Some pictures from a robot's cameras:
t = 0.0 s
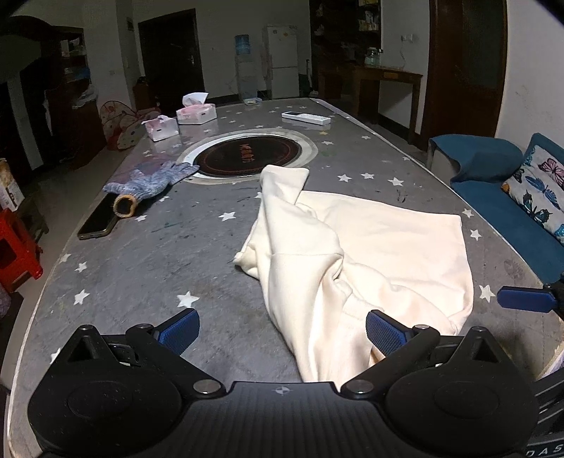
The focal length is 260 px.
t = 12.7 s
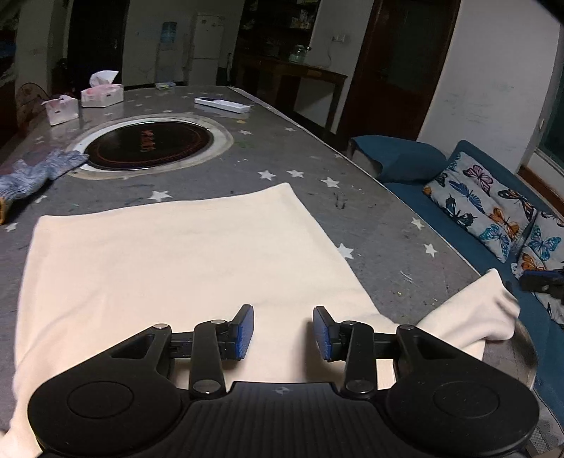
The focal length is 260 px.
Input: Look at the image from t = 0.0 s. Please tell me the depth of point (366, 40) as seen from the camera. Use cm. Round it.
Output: 251
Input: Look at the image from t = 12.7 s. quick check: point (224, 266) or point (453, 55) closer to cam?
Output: point (224, 266)
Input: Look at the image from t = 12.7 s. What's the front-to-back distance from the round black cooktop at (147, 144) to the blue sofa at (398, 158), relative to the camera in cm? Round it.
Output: 74
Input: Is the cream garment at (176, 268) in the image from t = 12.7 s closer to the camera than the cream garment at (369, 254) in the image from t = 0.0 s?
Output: Yes.
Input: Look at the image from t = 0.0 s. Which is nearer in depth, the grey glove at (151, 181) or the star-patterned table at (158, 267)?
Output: star-patterned table
